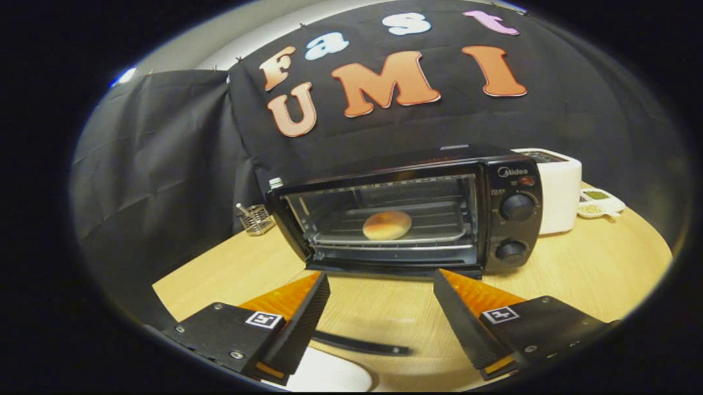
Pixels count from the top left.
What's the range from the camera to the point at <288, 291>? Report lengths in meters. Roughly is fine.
0.12
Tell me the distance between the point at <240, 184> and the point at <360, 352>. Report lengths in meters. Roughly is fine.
1.11
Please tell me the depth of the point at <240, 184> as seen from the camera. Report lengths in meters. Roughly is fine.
1.05
